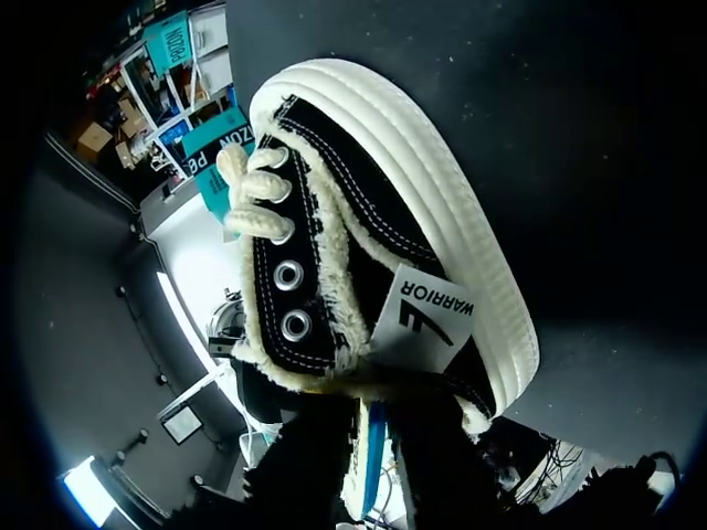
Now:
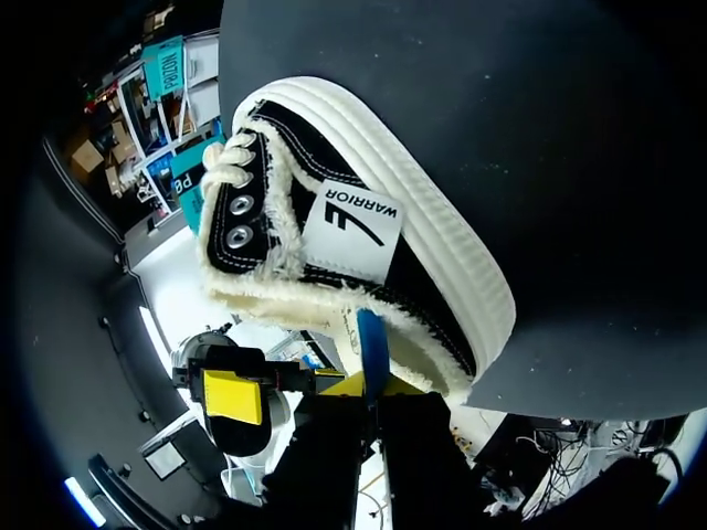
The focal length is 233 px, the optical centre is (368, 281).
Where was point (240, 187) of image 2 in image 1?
[280, 243]
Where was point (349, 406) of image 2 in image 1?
moved
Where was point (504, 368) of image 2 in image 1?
[528, 403]
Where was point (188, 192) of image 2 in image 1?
[204, 172]
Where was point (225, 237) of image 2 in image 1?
[279, 326]
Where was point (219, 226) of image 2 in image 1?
[267, 308]
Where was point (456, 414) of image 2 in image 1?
hidden
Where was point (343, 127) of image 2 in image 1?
[415, 164]
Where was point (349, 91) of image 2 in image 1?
[415, 97]
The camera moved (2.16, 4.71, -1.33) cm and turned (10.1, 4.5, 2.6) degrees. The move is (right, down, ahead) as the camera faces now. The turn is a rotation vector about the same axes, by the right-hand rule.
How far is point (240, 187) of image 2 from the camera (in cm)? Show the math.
Same point in image 1: (280, 243)
Lens distortion: too large to triangulate
Estimated depth ≈ 9.3 cm
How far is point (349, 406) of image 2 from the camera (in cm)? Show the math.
Same point in image 1: it moved, so can't triangulate
Estimated depth ≈ 7.2 cm
